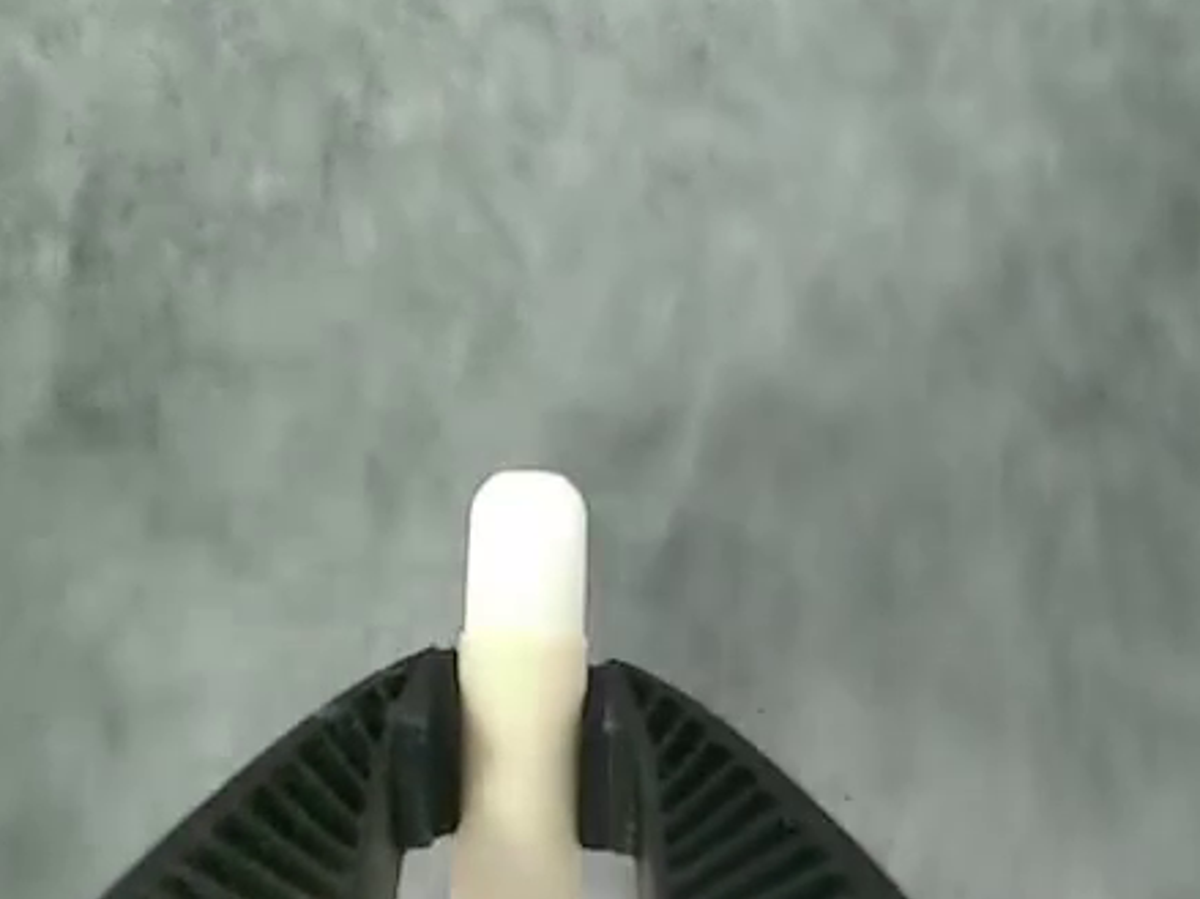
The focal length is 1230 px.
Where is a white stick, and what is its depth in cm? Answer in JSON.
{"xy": [523, 632], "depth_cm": 12.9}
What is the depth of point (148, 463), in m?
0.14
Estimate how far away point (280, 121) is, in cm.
13.9
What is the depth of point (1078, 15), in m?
0.14
